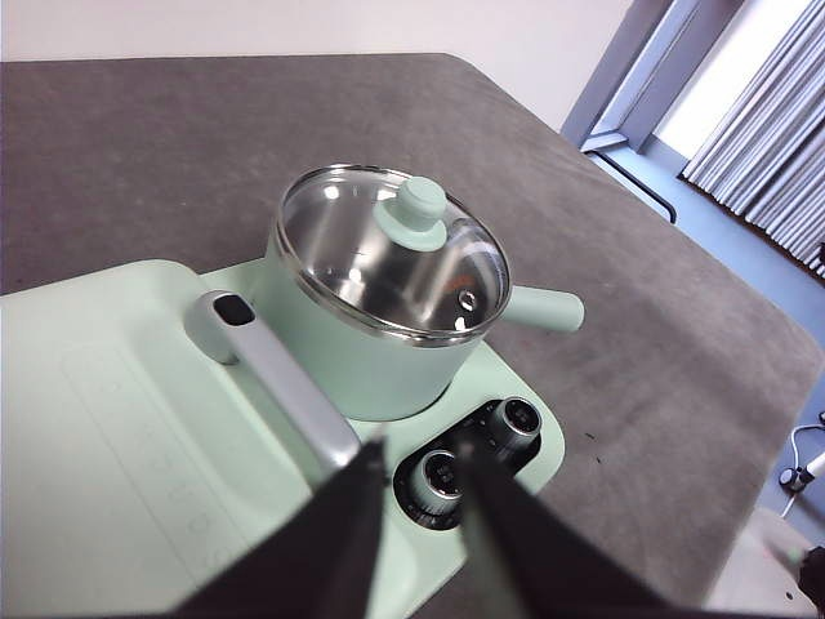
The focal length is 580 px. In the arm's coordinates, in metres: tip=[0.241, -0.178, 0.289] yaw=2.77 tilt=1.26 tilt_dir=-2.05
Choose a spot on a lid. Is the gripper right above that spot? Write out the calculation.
Lid: pixel (388, 252)
Going straight down, the gripper lands: below the image
Error right in the image ≈ 0.010 m
Error up in the image ≈ 0.220 m
Image right, in the arm's axes = (cos(yaw), sin(yaw)) = (cos(2.77), sin(2.77)) = (-0.932, 0.363)
Image up, in the arm's axes = (-sin(yaw), cos(yaw)) = (-0.363, -0.932)
Move = error right · image right + error up · image up = 0.010 · (-0.932, 0.363) + 0.220 · (-0.363, -0.932) = (-0.089, -0.201) m
New position = tip + move = (0.241, -0.178) + (-0.089, -0.201) = (0.152, -0.379) m
Distance to move = √((-0.089)² + (-0.201)²) = 0.220 m
Lined up (within 0.02 m)? 0.220 ≥ 0.02, so no
